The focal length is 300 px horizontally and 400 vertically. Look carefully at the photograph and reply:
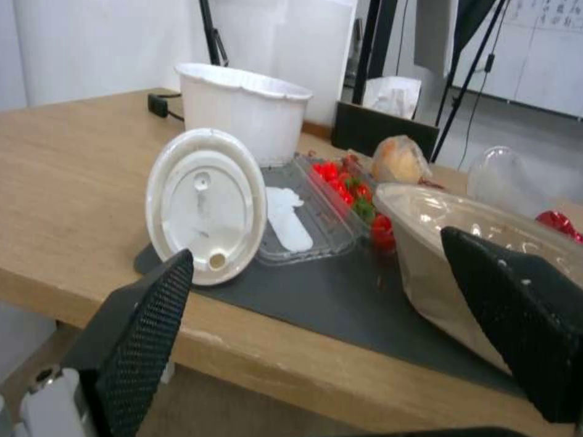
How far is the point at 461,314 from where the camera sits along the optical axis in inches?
8.63

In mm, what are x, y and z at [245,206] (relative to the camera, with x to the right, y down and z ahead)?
(-33, -6, 218)

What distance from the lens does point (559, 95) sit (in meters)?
2.162

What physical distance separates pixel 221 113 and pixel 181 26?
46.0 cm

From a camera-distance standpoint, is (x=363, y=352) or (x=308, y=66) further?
(x=308, y=66)

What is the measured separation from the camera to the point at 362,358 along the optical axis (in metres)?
0.209

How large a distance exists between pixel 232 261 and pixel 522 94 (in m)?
2.707

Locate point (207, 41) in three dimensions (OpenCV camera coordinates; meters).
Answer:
(-0.180, -0.285, 0.647)

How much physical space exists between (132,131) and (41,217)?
0.833 feet

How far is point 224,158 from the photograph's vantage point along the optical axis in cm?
21.2

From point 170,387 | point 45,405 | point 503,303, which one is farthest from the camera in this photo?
point 170,387

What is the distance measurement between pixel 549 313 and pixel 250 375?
16.2cm

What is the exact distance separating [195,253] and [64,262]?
108 millimetres

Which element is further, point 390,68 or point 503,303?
point 390,68

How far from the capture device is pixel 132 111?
1.915 ft

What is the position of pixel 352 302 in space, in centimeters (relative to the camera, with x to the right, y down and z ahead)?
(5.2, 5.4, 25.6)

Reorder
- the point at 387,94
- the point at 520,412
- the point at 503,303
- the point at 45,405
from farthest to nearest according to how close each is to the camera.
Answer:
the point at 387,94 > the point at 520,412 > the point at 503,303 > the point at 45,405

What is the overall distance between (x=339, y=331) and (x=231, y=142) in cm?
13.1

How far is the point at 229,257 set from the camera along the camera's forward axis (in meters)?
0.220

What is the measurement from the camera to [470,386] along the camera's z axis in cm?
20.8

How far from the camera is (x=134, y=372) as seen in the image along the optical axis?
0.255ft

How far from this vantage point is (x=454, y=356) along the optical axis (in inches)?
8.91

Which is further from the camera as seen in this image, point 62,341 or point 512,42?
point 512,42
